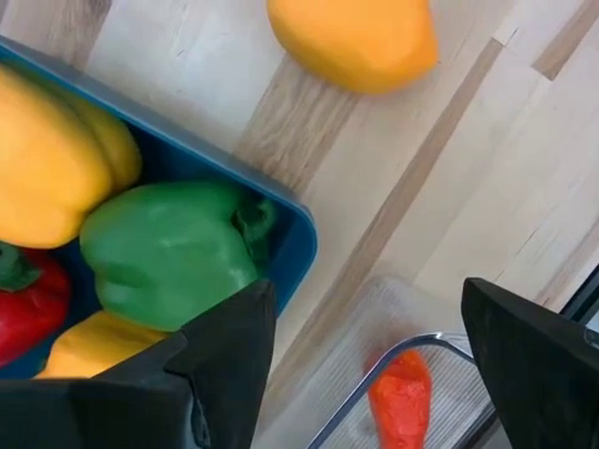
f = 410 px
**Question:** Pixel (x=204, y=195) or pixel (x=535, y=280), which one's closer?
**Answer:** Pixel (x=204, y=195).

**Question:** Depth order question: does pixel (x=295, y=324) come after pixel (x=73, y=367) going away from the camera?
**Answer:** Yes.

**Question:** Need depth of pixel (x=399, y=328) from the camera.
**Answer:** Approx. 10.4 inches.

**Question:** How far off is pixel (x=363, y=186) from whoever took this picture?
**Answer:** Approx. 9.4 inches.

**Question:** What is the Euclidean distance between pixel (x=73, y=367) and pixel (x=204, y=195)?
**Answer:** Approx. 4.2 inches.

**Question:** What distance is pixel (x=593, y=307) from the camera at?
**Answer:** Approx. 10.1 inches.

